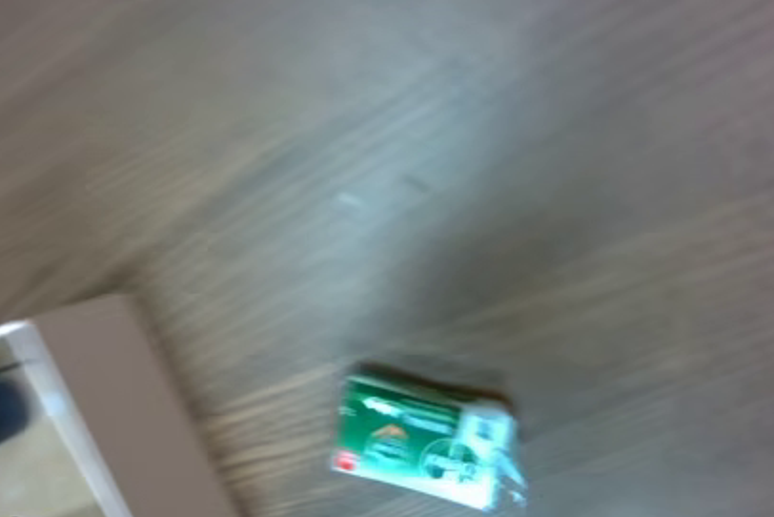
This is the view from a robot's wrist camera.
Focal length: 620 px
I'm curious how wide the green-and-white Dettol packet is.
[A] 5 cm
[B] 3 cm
[A] 5 cm
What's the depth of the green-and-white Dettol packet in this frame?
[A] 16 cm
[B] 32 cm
[B] 32 cm
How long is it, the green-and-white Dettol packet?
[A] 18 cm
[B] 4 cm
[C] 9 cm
[C] 9 cm
